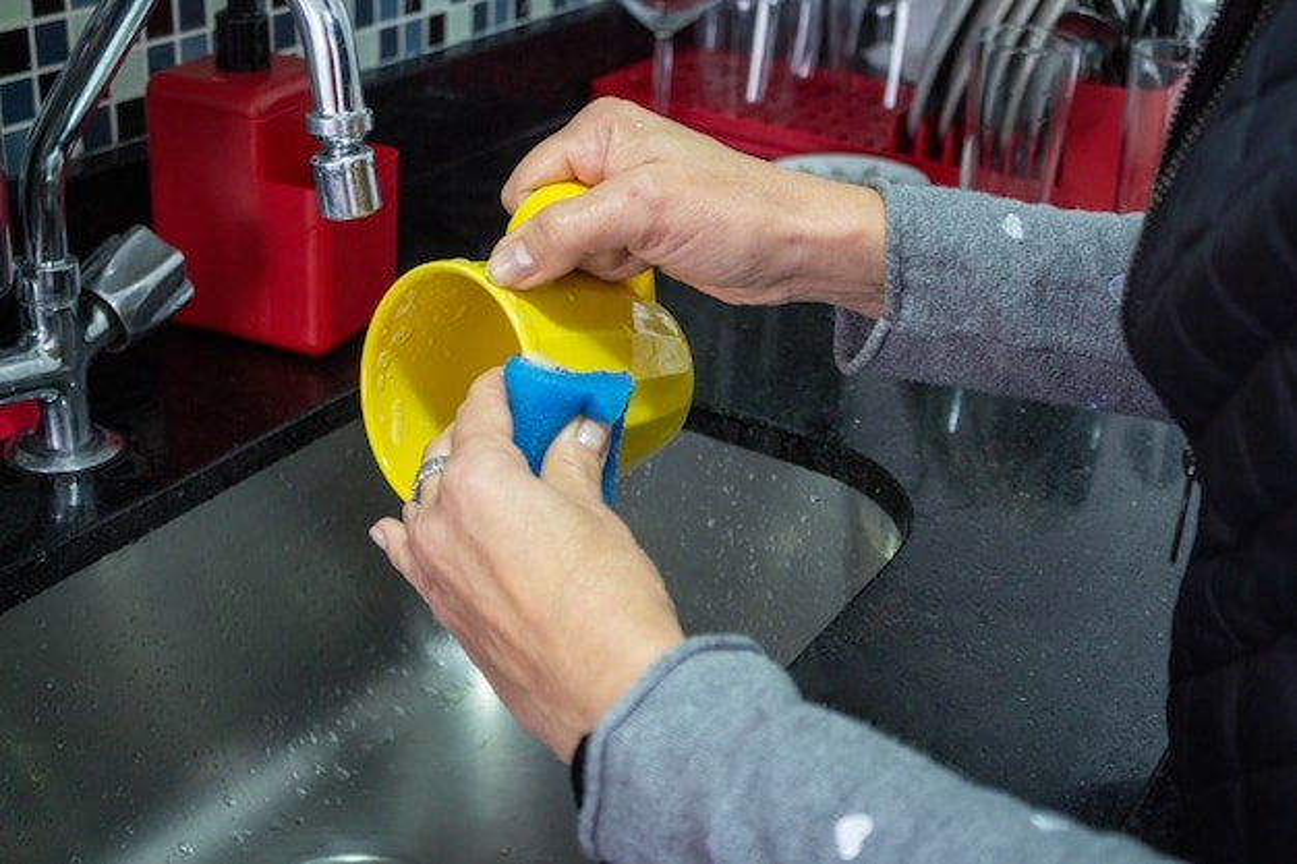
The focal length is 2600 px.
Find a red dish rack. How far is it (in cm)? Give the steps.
Location: (860, 123)
Edge pixels: (591, 85), (1117, 160)
Span in the image = sqrt((1117 - 591)^2 + (160 - 85)^2) = 531 px
Physical span ≈ 31.8 cm
Distance = focal length * physical span / span in the image = 2600 * 31.8 / 531 = 155.7 cm
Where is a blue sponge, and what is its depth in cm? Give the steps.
Location: (562, 405)
Edge pixels: (504, 384), (620, 429)
Span in the image = sqrt((620 - 504)^2 + (429 - 384)^2) = 124 px
Physical span ≈ 4.2 cm
Distance = focal length * physical span / span in the image = 2600 * 4.2 / 124 = 88.1 cm
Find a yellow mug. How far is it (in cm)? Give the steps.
Location: (502, 328)
Edge pixels: (361, 361), (684, 340)
Span in the image = sqrt((684 - 361)^2 + (361 - 340)^2) = 324 px
Physical span ≈ 12.1 cm
Distance = focal length * physical span / span in the image = 2600 * 12.1 / 324 = 97.1 cm
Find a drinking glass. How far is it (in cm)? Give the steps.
Location: (1018, 110)
Edge pixels: (1003, 195), (1030, 25)
Span in the image = sqrt((1030 - 1003)^2 + (195 - 25)^2) = 172 px
Physical span ≈ 9.5 cm
Distance = focal length * physical span / span in the image = 2600 * 9.5 / 172 = 143.6 cm
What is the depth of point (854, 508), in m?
1.186
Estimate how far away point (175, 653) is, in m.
1.131
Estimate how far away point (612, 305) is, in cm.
95.5
